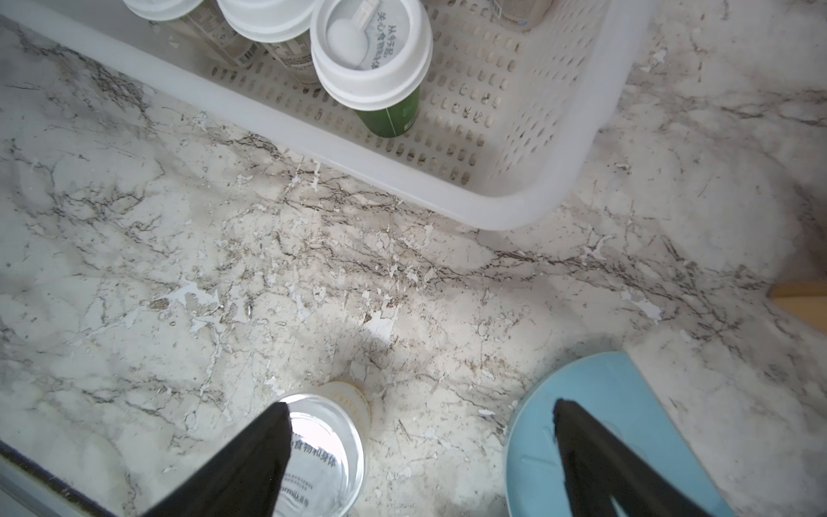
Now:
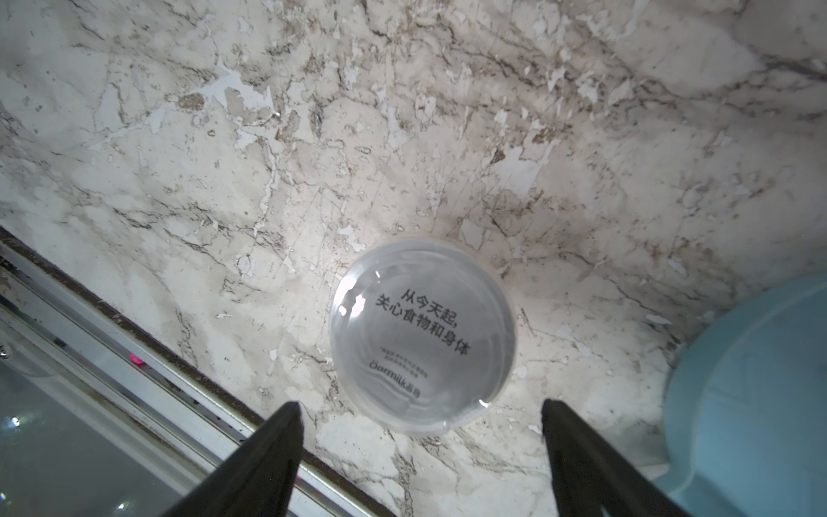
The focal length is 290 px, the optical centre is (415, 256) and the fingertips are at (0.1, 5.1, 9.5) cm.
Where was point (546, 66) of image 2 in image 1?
[386, 265]
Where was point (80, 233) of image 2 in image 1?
[46, 416]
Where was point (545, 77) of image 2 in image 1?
[387, 270]
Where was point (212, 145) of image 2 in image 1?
[172, 332]
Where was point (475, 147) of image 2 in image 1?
[352, 314]
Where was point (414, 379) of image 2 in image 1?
[304, 492]
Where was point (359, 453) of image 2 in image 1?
out of view
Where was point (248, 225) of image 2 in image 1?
[196, 387]
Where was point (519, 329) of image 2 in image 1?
[400, 437]
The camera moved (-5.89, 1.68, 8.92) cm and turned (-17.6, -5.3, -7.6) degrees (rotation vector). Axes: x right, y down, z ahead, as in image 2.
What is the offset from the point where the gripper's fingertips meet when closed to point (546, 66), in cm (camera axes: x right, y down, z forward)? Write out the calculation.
Same point in image 1: (386, 265)
Lens distortion: small
With the camera's turn undone = (386, 265) rotated by (17.6, 5.3, 7.6) degrees = (418, 172)
Shift in x = 418 - 546 = -128 px
Pixels from centre = 418 - 415 = 3 px
Depth = (focal length · move right - pixels from centre · move ahead) / shift = (290 · (-5.89) - 3 · 8.92) / (-128) = (-1708.1 - 26.76) / (-128) = -1734.86 / (-128) = 13.6 cm
Right of the camera ≈ 6.1 cm
Down from the camera ≈ -8.3 cm
From the fingertips = (right, down, depth) - fingertips = (6.1, -8.3, 13.6) - (0.1, 5.1, 9.5) = (6.0, -13.4, 4.1) cm
Is that point where the fingertips would close? no
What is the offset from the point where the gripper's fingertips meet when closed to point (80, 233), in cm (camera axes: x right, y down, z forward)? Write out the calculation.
Same point in image 1: (46, 416)
Lens distortion: small
With the camera's turn undone = (46, 416) rotated by (17.6, 5.3, 7.6) degrees = (125, 266)
Shift in x = 125 - 80 = 45 px
Pixels from centre = 125 - 415 = -290 px
Depth = (focal length · move right - pixels from centre · move ahead) / shift = (290 · (-5.89) - (-290) · 8.92) / 45 = (-1708.1 - (-2586.8)) / 45 = 878.7 / 45 = 19.5 cm
Right of the camera ≈ -22.6 cm
Down from the camera ≈ -1.4 cm
From the fingertips = (right, down, depth) - fingertips = (-22.6, -1.4, 19.5) - (0.1, 5.1, 9.5) = (-22.7, -6.5, 10.0) cm
Is that point where the fingertips would close? no
